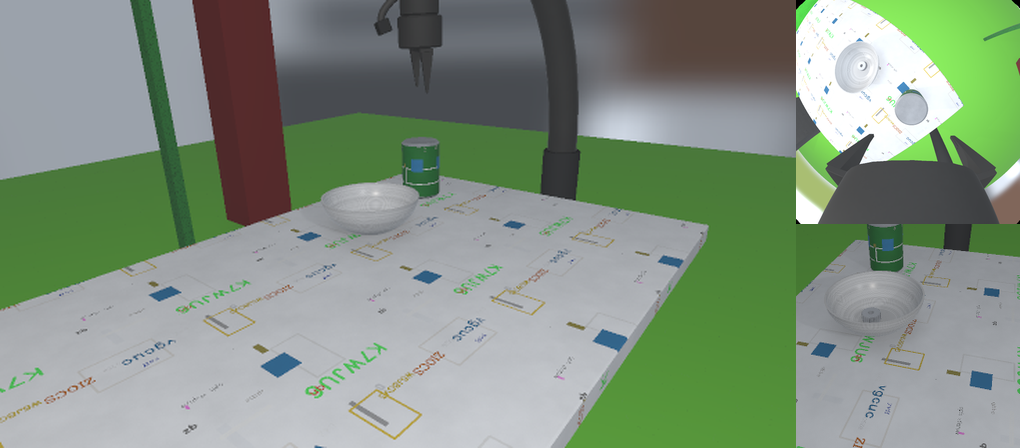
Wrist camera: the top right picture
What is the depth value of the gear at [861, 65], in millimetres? 264 mm from the camera.
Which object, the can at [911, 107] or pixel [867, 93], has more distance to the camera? The farther one is pixel [867, 93].
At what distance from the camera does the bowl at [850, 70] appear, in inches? Around 10.8 in.
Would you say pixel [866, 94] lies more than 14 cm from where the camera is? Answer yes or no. yes
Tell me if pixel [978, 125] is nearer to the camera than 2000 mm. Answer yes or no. yes
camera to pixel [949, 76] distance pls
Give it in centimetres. Approximately 93.0 cm.
